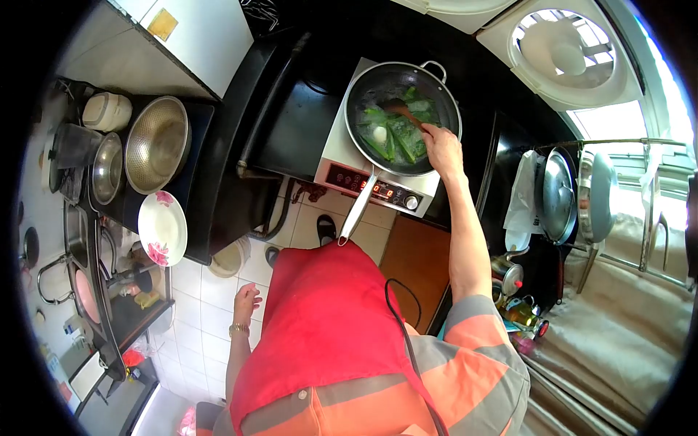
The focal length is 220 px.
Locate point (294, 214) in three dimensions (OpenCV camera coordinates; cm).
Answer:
(-41.1, -7.1, 134.4)

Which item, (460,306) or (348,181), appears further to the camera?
(348,181)

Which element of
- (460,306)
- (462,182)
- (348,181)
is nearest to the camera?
(460,306)

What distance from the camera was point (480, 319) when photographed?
26.5 cm

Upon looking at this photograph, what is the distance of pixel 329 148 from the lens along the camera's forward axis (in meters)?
0.58

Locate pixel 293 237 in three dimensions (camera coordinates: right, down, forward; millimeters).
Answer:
(-421, 72, 1346)

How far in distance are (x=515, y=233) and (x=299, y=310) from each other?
766mm

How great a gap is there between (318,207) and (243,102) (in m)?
0.90

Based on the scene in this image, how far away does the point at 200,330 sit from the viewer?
1.30m

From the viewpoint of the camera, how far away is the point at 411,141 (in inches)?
23.39

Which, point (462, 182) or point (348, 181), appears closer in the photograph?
point (462, 182)

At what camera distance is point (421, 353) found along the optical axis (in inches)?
9.07

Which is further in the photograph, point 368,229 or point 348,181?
point 368,229

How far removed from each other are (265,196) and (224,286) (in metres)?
0.72

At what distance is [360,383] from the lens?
18.5 centimetres

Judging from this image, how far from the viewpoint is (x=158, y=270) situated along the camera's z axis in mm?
1114

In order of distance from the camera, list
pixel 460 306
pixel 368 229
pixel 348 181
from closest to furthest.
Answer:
1. pixel 460 306
2. pixel 348 181
3. pixel 368 229

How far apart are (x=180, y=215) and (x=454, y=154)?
0.65 metres

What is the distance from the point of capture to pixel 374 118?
0.56 metres

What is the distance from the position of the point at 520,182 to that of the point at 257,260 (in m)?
1.44

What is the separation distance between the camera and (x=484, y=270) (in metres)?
0.37

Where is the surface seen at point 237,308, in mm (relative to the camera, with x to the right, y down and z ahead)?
(-342, 228, 522)

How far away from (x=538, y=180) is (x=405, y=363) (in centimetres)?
73.7
